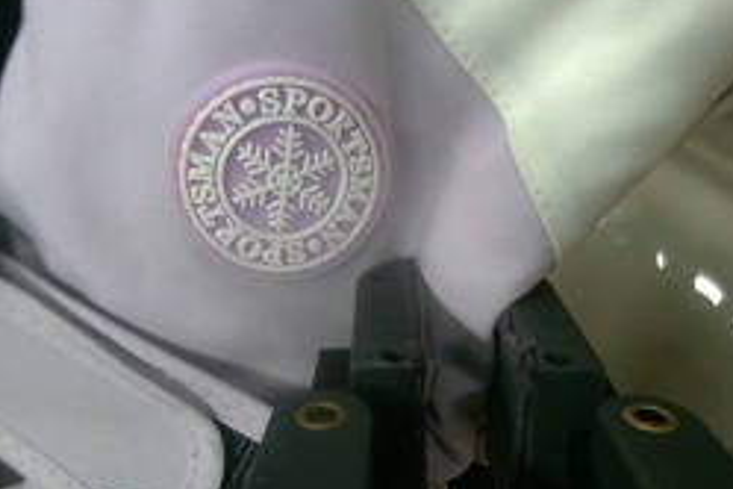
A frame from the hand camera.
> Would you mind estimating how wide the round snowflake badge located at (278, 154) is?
I'd estimate 2.8 cm.
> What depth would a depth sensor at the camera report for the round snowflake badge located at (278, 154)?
The camera is 8.7 cm from the round snowflake badge located at (278, 154).
